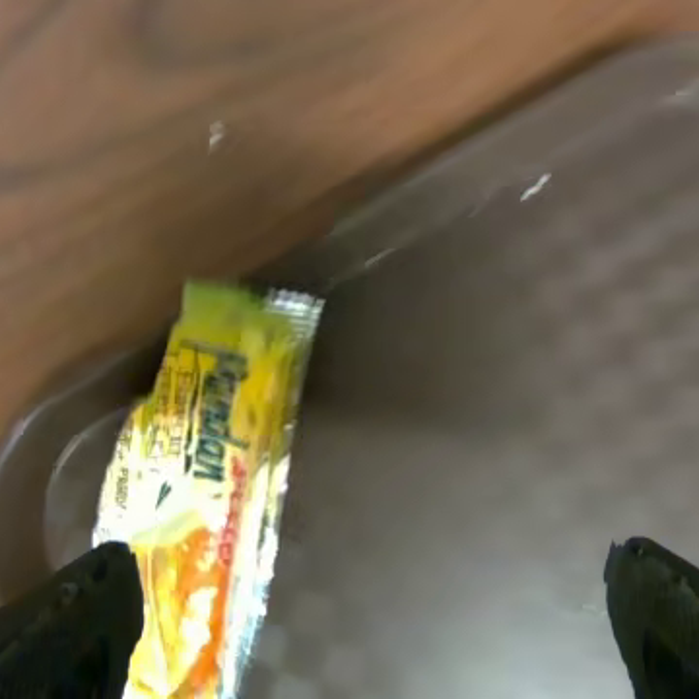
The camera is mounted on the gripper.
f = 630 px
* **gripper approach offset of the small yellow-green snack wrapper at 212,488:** 7.5 cm
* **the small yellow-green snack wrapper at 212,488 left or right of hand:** left
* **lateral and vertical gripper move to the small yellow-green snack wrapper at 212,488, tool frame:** left: 4.5 cm, down: 4.3 cm
